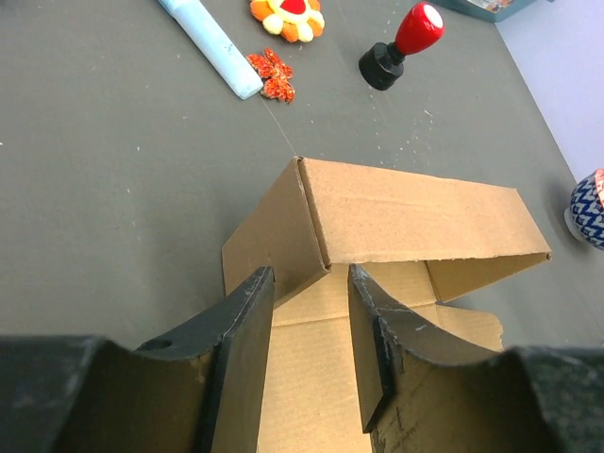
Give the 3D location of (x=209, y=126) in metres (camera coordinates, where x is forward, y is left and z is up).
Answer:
(0.242, 0.064, 0.066)

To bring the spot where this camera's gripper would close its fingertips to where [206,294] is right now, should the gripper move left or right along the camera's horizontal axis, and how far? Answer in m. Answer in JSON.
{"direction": "left", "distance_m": 0.057}

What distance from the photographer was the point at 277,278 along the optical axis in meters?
0.161

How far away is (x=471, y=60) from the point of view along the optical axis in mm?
519

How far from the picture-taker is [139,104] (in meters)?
0.221

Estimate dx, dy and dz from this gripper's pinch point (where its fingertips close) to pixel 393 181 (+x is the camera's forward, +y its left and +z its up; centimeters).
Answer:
(2.6, -4.0, 4.1)

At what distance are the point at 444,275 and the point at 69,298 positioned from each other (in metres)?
0.252

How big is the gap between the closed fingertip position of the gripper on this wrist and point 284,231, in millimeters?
21

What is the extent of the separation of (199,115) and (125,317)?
0.134m

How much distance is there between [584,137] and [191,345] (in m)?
0.723

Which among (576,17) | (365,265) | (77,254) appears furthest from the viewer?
(576,17)

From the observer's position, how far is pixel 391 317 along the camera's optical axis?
0.091 meters

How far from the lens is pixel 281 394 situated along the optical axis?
0.674ft

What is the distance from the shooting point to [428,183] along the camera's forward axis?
0.191 metres

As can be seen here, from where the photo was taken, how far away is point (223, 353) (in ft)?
0.229

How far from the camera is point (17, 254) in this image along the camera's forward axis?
16.4 centimetres

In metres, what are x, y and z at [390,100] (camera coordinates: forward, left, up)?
(0.369, -0.084, 0.127)

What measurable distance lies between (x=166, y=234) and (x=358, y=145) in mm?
183

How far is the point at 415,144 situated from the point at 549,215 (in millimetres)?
250

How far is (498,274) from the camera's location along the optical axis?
25.4 centimetres

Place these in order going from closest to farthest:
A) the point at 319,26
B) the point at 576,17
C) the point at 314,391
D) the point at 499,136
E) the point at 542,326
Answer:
the point at 314,391, the point at 319,26, the point at 542,326, the point at 499,136, the point at 576,17

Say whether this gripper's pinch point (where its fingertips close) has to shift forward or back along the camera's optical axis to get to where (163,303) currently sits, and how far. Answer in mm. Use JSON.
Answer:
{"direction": "forward", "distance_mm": 41}

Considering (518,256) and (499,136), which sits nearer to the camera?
(518,256)

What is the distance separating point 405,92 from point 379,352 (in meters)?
0.367

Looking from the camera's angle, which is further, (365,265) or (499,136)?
(499,136)

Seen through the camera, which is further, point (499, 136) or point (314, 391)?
point (499, 136)

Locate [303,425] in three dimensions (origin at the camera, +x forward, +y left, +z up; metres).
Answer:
(0.206, 0.002, -0.111)
